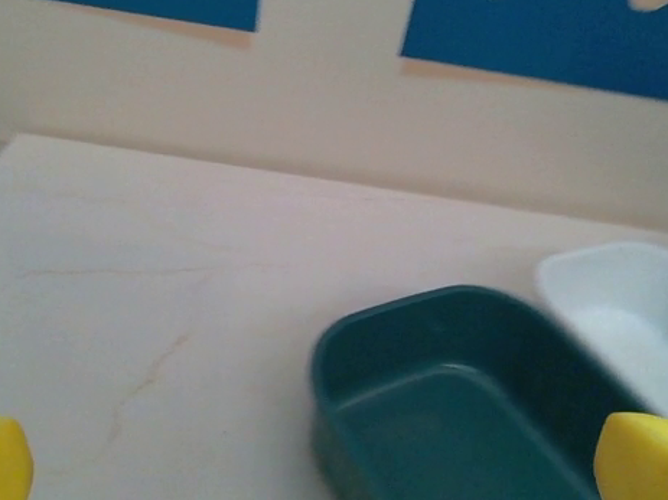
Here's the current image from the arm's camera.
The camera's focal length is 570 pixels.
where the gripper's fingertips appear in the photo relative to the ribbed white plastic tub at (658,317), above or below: Below.
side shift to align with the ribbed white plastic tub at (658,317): 0.272 m to the right.
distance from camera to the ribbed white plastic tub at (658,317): 0.435 m.
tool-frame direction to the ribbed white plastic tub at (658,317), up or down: Down.
